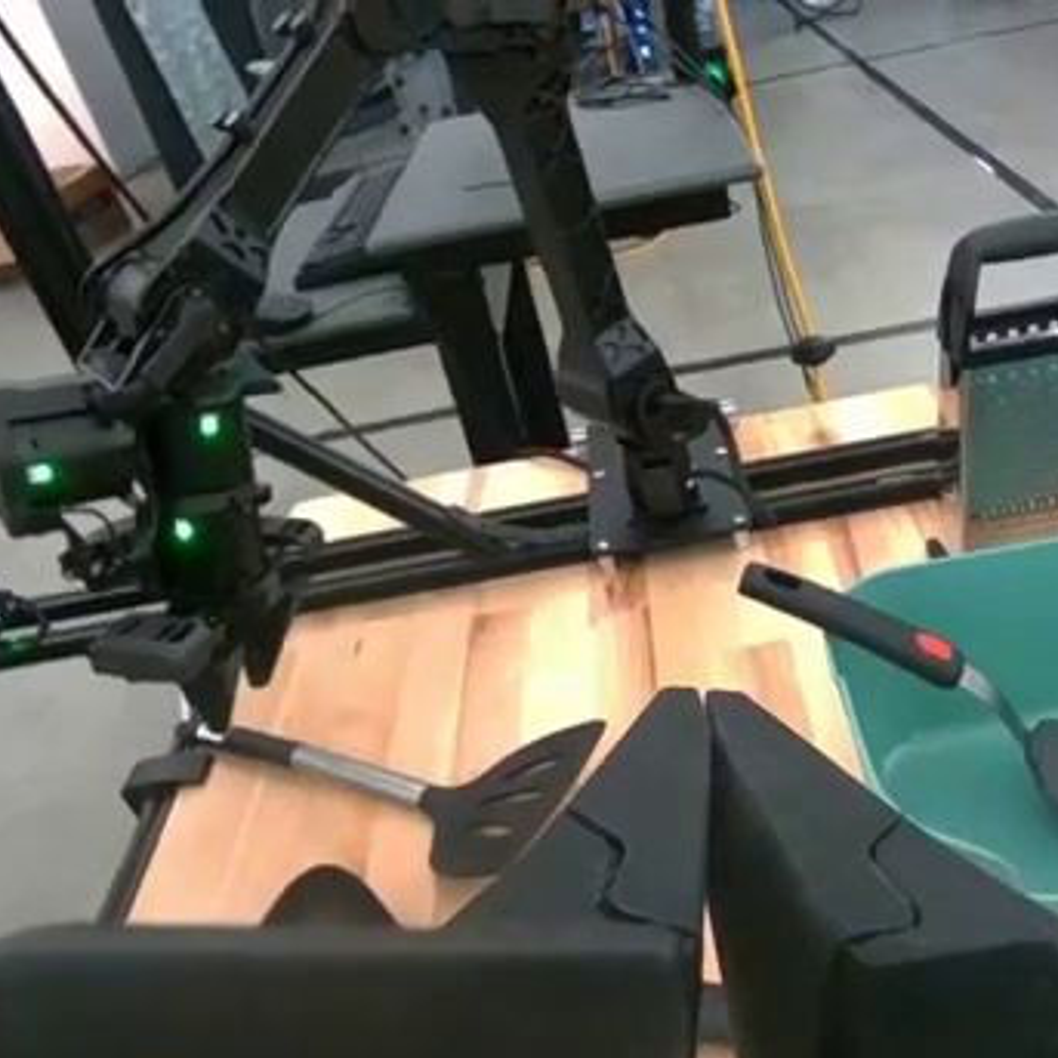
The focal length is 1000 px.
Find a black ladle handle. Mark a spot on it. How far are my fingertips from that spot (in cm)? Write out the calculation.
Where the fingertips would meet: at (718, 733), depth ≈ 10.9 cm
Black ladle handle: at (775, 587), depth ≈ 51.1 cm
Forward = object depth - fingertip depth = 51.1 - 10.9 = 40.2 cm
Right of the fingertips ≈ 6.8 cm
Down from the fingertips ≈ -0.6 cm
Straight-line distance = √(forward² + right² + down²) = √(40.2² + 6.8² + (-0.6)²) = 40.8 cm
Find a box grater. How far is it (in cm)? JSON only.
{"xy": [1044, 356], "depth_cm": 58.7}
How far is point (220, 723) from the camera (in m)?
0.610
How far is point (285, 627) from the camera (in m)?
0.646
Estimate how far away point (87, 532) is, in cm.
59.5
